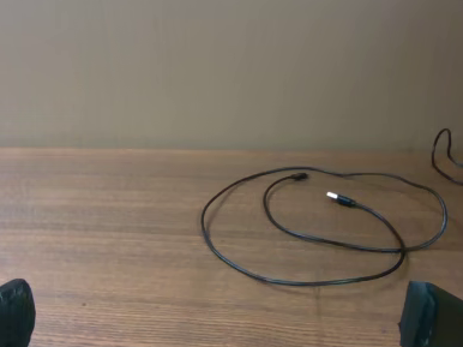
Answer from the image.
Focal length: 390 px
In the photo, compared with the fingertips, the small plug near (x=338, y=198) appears higher.
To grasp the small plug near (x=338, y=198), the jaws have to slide right.
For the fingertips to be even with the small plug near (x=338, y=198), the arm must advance 34.4 centimetres.
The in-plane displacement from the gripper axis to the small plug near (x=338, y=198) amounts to 13.9 centimetres to the right and 17.4 centimetres down.
